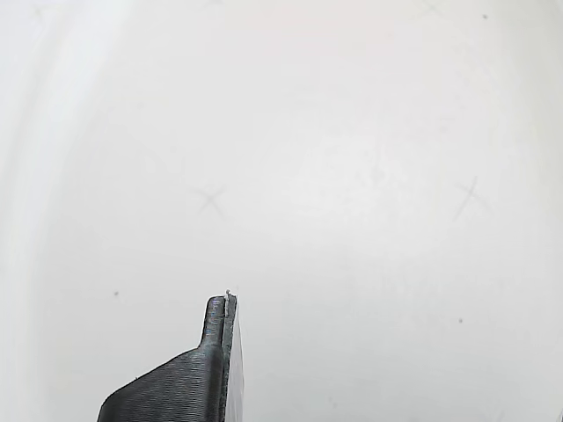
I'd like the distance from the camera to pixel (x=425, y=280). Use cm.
23.2 centimetres

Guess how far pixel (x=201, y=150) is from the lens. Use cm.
25.4 centimetres

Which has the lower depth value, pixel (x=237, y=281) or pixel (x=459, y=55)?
pixel (x=237, y=281)

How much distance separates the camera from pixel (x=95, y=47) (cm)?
27.8 centimetres

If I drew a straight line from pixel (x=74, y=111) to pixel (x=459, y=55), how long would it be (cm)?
18.7 centimetres

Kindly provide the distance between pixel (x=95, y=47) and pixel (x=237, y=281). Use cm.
14.3 centimetres

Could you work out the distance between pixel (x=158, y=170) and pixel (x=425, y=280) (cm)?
11.8 centimetres

